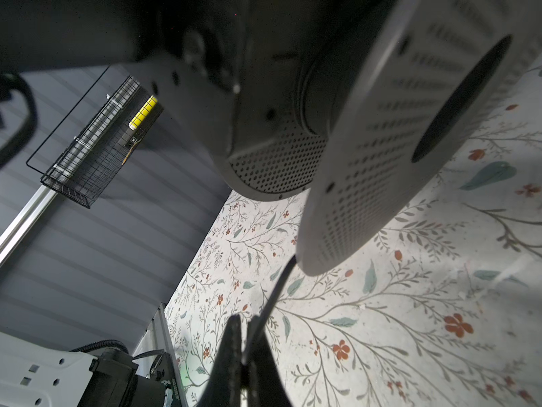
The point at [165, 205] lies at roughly 62.2 cm from the camera.
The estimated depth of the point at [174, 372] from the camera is 38.6 cm.
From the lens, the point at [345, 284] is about 24.4 cm away.
